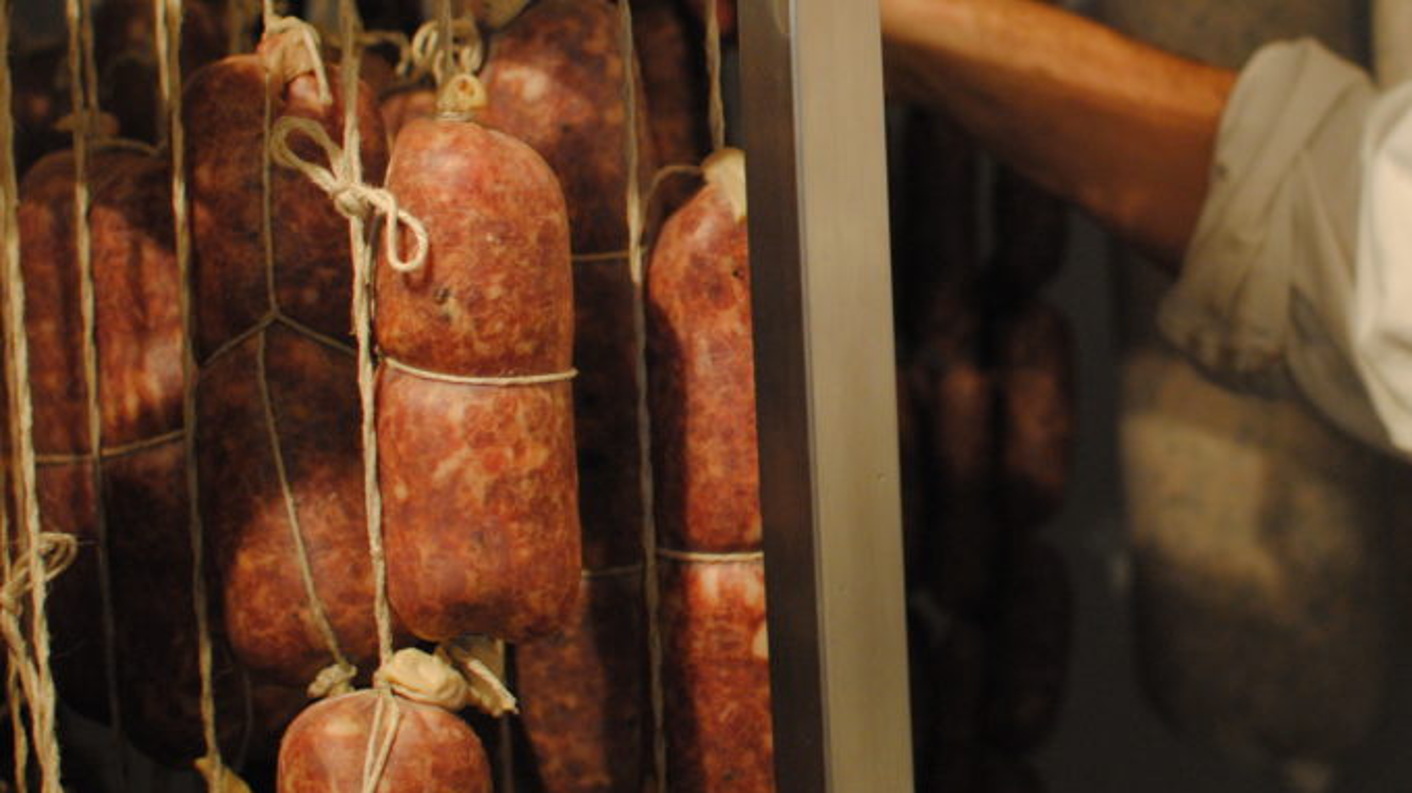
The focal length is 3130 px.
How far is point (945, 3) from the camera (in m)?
1.630
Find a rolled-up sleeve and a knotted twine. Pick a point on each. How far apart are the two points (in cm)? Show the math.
Rolled-up sleeve: pixel (1282, 235), depth ~ 158.8 cm
Knotted twine: pixel (181, 235), depth ~ 116.7 cm
Gap across the image ~ 44.0 cm
Depth gap = 158.8 - 116.7 = 42.1 cm
Straight-line distance = sqrt(gap across the image**2 + depth gap**2) = sqrt(44.0**2 + 42.1**2) = 60.9 cm
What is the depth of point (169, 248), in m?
1.254
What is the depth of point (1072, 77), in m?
1.626
